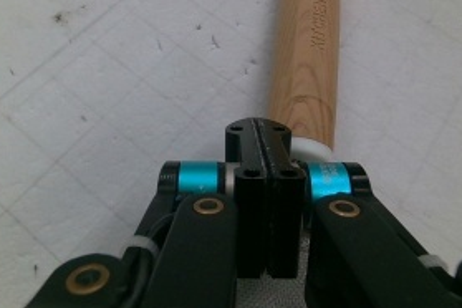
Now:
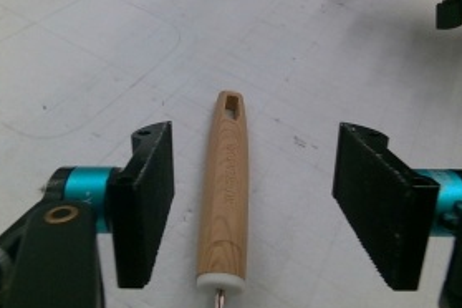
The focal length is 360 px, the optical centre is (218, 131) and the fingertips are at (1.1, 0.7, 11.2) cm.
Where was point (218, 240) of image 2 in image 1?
[301, 95]
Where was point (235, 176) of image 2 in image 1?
[326, 14]
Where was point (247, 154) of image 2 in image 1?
out of view
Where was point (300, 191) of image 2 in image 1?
[404, 51]
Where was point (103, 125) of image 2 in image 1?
out of view
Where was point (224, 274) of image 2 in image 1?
[307, 140]
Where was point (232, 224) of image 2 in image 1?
[322, 76]
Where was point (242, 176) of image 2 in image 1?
[334, 17]
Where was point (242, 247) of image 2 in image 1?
[332, 109]
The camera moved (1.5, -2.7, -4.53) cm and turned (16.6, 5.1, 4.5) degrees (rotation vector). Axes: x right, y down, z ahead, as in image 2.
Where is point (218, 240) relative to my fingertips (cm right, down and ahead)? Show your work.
Match in image 1: (301, 95)
Lens distortion: small
Corrected for the turn = (301, 95) rotated by (-16.6, -5.1, -4.5) degrees = (269, 195)
Parallax in x = 269 - 218 = 51 px
Pixels from centre = 269 - 218 = 51 px
Depth = (focal length * move right - pixels from centre * move ahead) / parallax = (360 * 1.5 - 51 * (-4.53)) / 51 = (540 - (-231.03)) / 51 = 771.03 / 51 = 15.1 cm
Right of the camera = (x - centre x) * depth / focal length = (218 - 218) * 15.1 / 360 = 0.0 cm
Down from the camera = (y - centre y) * depth / focal length = (240 - 131) * 15.1 / 360 = 4.6 cm
From the fingertips = (right, down, depth) - fingertips = (0.0, 4.6, 15.1) - (1.1, 0.7, 11.2) = (-1.1, 3.9, 3.9) cm
Is that point where the fingertips would close? no
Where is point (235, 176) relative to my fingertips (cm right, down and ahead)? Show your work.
Match in image 1: (326, 14)
Lens distortion: small
Corrected for the turn = (326, 14) rotated by (-16.6, -5.1, -4.5) degrees = (282, 117)
Parallax in y = 117 - 176 = -59 px
Pixels from centre = 117 - 131 = -14 px
Depth = (focal length * move down - pixels from centre * move ahead) / parallax = (360 * (-2.7) - (-14) * (-4.53)) / (-59) = (-972 - 63.42) / (-59) = -1035.42 / (-59) = 17.5 cm
Right of the camera = (x - centre x) * depth / focal length = (235 - 218) * 17.5 / 360 = 0.8 cm
Down from the camera = (y - centre y) * depth / focal length = (176 - 131) * 17.5 / 360 = 2.2 cm
From the fingertips = (right, down, depth) - fingertips = (0.8, 2.2, 17.5) - (1.1, 0.7, 11.2) = (-0.3, 1.5, 6.3) cm
Is that point where the fingertips would close? no
